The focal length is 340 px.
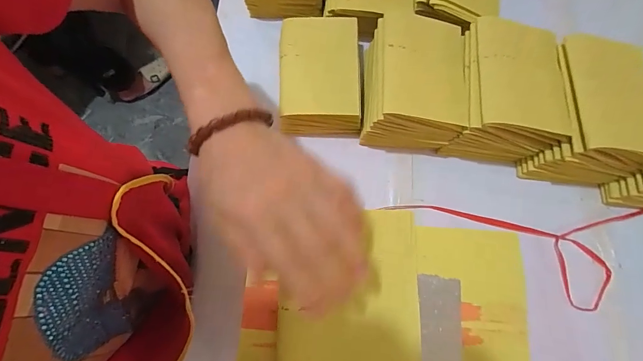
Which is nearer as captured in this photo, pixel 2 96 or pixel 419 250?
pixel 2 96

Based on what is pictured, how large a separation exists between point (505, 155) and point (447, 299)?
29.2 cm

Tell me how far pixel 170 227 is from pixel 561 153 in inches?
18.40

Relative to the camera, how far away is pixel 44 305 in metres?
0.194

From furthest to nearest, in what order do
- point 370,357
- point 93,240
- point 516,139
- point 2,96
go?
point 516,139 → point 370,357 → point 93,240 → point 2,96

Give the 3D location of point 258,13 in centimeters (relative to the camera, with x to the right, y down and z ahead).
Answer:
(-10.2, -27.1, 54.8)

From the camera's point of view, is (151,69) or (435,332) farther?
(151,69)

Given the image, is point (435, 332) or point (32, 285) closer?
point (32, 285)

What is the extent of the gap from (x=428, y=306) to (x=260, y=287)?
0.137m

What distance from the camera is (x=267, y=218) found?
203 mm

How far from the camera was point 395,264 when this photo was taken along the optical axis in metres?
0.275

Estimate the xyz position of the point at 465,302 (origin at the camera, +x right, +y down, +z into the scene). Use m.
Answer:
(0.116, 0.099, 0.275)

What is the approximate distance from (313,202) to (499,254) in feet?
0.576

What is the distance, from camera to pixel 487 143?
1.481 ft

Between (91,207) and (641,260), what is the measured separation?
71.7 cm

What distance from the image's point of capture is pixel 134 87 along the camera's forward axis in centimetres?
146.5

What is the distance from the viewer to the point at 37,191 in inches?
7.43

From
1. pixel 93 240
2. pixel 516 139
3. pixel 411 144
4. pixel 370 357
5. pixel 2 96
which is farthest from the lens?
pixel 411 144

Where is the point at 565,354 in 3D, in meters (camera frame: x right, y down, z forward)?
(0.313, 0.224, 0.436)

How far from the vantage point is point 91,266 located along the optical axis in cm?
21.9

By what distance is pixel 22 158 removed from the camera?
183 mm

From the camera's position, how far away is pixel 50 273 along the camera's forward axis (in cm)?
19.8
